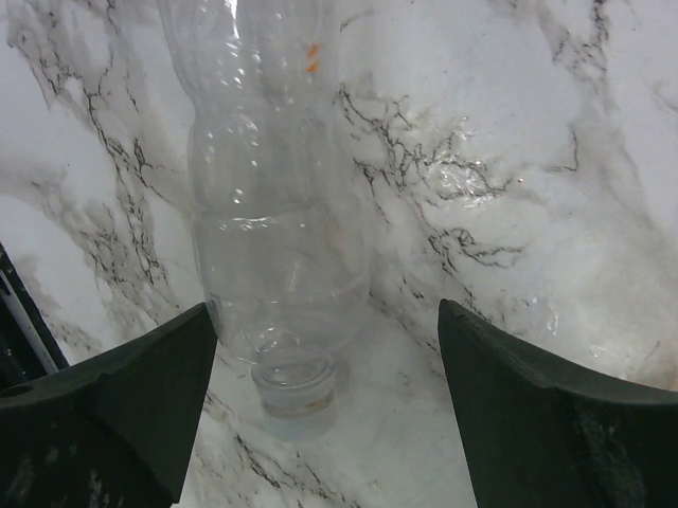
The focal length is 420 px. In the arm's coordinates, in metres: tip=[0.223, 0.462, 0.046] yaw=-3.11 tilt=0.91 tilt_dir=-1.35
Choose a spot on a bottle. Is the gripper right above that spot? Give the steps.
Bottle: at (279, 240)
Spot straight below the gripper: (342, 304)
Gap right in the image ≈ -0.028 m
Gap up in the image ≈ 0.027 m
Image right, in the arm's axes = (cos(yaw), sin(yaw)) = (cos(-3.11), sin(-3.11)) = (-1.000, -0.032)
Image up, in the arm's axes = (-sin(yaw), cos(yaw)) = (0.032, -1.000)
Move = gap right × image right + gap up × image up = -0.028 × (-1.000, -0.032) + 0.027 × (0.032, -1.000) = (0.029, -0.026) m
Goal = tip + move = (0.223, 0.462) + (0.029, -0.026) = (0.252, 0.436) m
Distance to move = √(0.029² + (-0.026)²) = 0.039 m
Lined up (within 0.02 m)? 0.039 ≥ 0.02, so no
